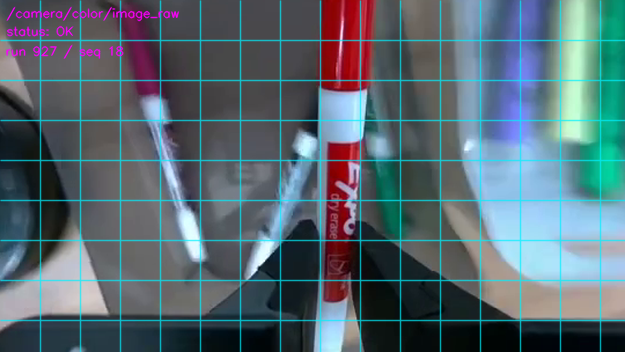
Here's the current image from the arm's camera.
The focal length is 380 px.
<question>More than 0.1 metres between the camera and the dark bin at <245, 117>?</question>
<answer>yes</answer>
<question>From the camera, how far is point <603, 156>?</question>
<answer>approximately 0.194 metres</answer>
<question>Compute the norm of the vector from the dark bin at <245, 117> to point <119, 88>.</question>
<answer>approximately 0.068 metres</answer>
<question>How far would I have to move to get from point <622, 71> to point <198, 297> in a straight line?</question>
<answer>approximately 0.252 metres</answer>
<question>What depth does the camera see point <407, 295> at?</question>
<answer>approximately 0.066 metres</answer>
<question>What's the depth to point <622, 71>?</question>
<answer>approximately 0.183 metres</answer>
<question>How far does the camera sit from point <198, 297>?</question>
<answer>approximately 0.219 metres</answer>
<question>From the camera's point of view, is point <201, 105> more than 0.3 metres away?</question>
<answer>no</answer>
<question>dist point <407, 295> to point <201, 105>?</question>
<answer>approximately 0.163 metres</answer>
